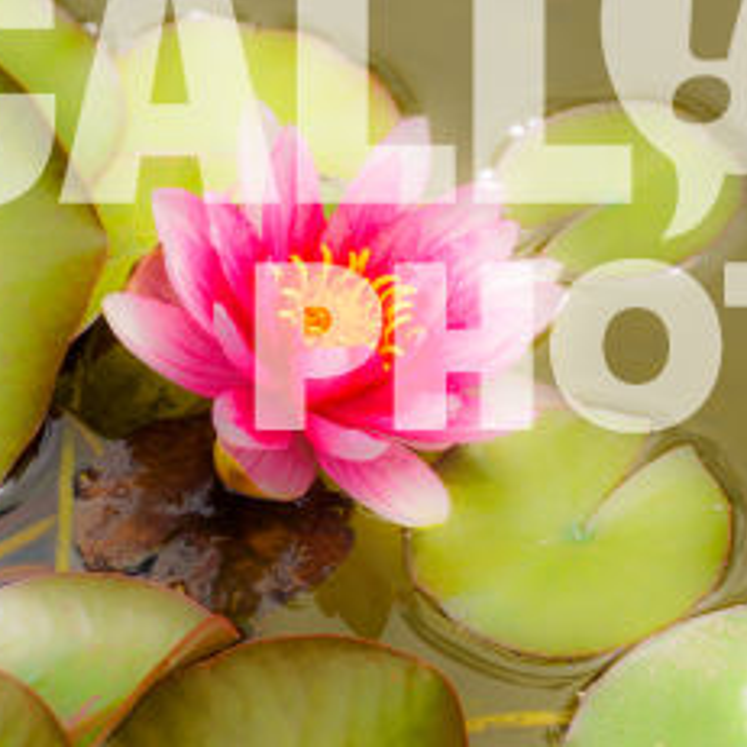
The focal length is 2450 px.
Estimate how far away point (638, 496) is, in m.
0.73
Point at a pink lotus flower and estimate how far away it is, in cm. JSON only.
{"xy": [337, 318], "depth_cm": 69.6}
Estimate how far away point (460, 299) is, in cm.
71.1
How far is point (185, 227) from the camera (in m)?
0.69
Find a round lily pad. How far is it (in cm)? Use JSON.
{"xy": [573, 538], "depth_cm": 72.1}
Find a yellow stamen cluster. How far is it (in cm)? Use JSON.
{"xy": [347, 305], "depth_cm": 69.9}
